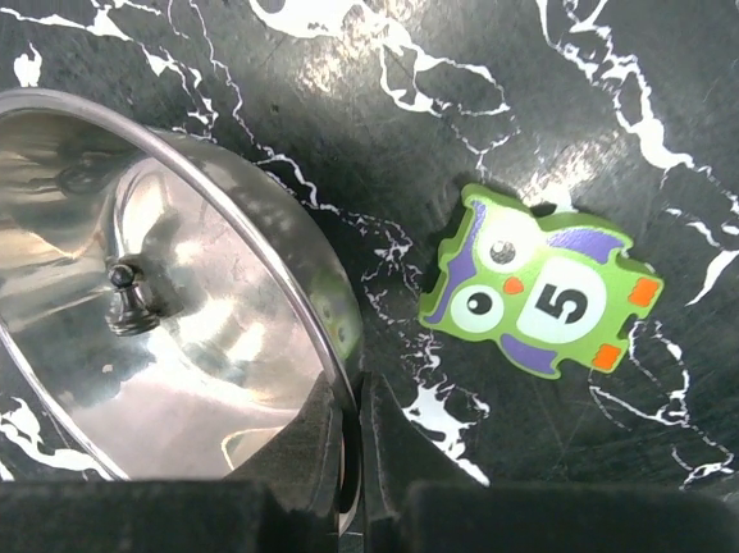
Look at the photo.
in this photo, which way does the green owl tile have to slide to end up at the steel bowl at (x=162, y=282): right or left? left
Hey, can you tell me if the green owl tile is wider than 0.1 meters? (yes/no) No.
